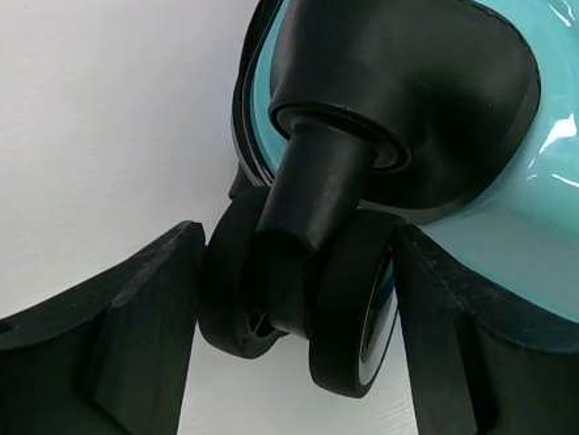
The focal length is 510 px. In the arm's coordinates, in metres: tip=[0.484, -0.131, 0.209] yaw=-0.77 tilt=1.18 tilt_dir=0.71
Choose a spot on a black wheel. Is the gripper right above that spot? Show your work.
Black wheel: pixel (356, 307)
Going straight down, the gripper lands at: (300, 229)
Error right in the picture ~ 0.012 m
Error up in the picture ~ -0.022 m
Picture right, in the arm's axes = (cos(yaw), sin(yaw)) = (cos(-0.77), sin(-0.77)) = (0.718, -0.696)
Picture up, in the arm's axes = (-sin(yaw), cos(yaw)) = (0.696, 0.718)
Move = error right * picture right + error up * picture up = 0.012 * (0.718, -0.696) + (-0.022) * (0.696, 0.718) = (-0.007, -0.024) m
Target = tip + move = (0.484, -0.131) + (-0.007, -0.024) = (0.477, -0.155) m
Length of the move = sqrt((-0.007)**2 + (-0.024)**2) = 0.025 m
Lined up (within 0.02 m)? 0.025 >= 0.02, so no
